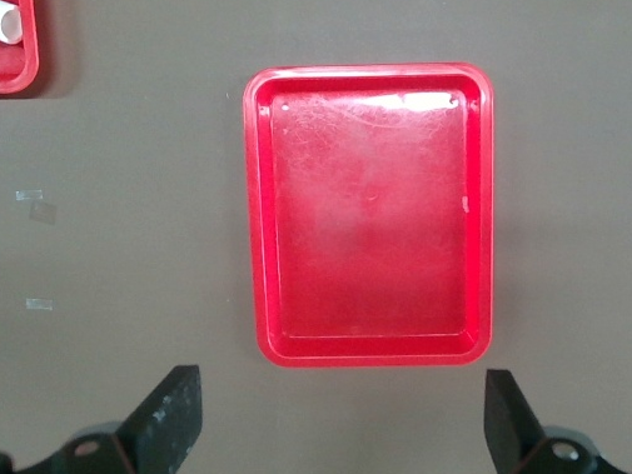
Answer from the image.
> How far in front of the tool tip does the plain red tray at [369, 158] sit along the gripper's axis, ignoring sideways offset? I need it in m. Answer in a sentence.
The plain red tray at [369, 158] lies ahead of the gripper tips, along the gripper axis, by 0.395 metres.
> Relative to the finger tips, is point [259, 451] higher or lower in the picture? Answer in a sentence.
In the picture, point [259, 451] appears lower than the finger tips.
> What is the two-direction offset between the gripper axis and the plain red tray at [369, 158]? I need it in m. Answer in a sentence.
The planar move that aligns the end effector with the plain red tray at [369, 158] is 0.003 metres right and 0.065 metres up.
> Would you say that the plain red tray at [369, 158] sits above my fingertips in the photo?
Yes.
